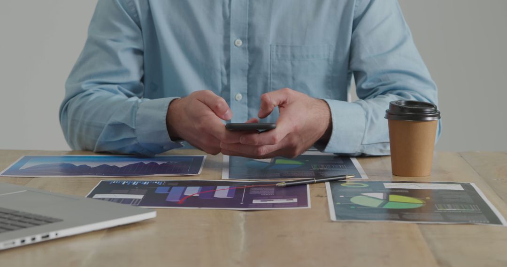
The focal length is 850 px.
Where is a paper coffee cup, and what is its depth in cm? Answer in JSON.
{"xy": [411, 137], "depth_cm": 126.4}
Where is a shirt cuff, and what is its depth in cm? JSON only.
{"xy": [154, 126], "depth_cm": 141.2}
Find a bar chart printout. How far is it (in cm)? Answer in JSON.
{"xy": [202, 194], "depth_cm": 117.1}
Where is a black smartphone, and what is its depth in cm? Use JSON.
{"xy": [250, 126], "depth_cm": 125.7}
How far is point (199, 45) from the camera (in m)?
1.645
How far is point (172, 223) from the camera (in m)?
1.058
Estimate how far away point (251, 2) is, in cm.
163.3
